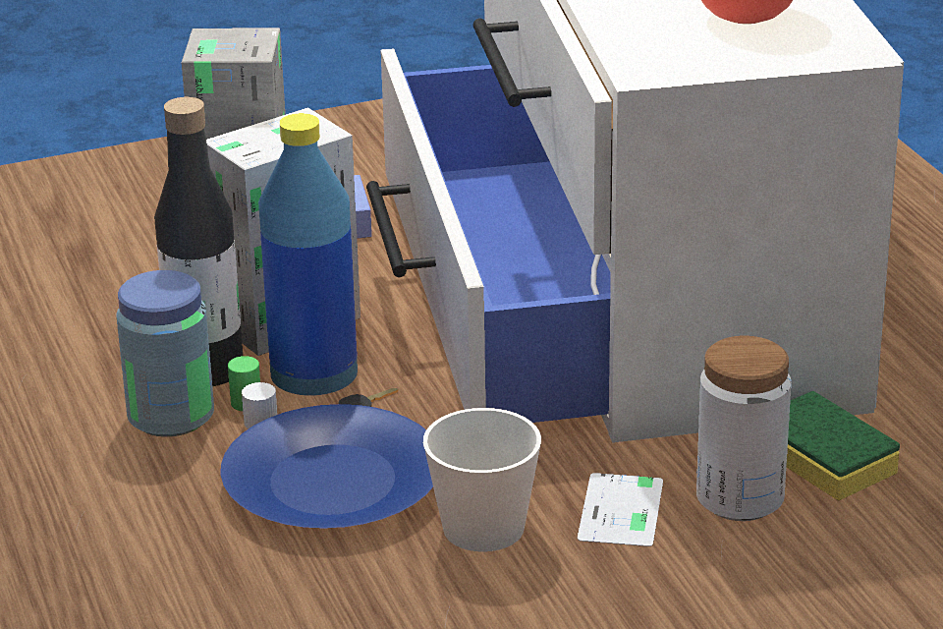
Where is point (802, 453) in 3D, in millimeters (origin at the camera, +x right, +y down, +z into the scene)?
(243, 102, 1744)

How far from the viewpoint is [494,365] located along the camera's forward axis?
1.770 m

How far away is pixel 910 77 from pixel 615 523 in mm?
3019

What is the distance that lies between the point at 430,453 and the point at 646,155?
26.0 cm

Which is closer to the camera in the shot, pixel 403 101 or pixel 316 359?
pixel 316 359

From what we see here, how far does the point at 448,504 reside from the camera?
65.50 inches

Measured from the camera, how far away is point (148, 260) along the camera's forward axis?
205.8 cm

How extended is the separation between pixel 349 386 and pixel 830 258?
0.394m

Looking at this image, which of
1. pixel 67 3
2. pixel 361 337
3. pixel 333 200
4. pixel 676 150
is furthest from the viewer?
pixel 67 3

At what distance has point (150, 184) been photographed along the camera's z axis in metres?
2.185

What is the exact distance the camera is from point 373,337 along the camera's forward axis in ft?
6.362

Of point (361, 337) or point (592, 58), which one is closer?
point (592, 58)

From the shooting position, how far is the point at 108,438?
1.815 metres

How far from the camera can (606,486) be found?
1.747 meters

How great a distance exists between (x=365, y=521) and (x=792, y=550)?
30.2 centimetres

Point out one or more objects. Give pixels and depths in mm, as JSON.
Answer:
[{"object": "plate", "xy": [328, 466], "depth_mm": 1770}]

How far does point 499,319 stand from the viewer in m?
1.751

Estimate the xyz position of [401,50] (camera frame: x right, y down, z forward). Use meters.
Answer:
(-0.140, -0.524, 4.719)
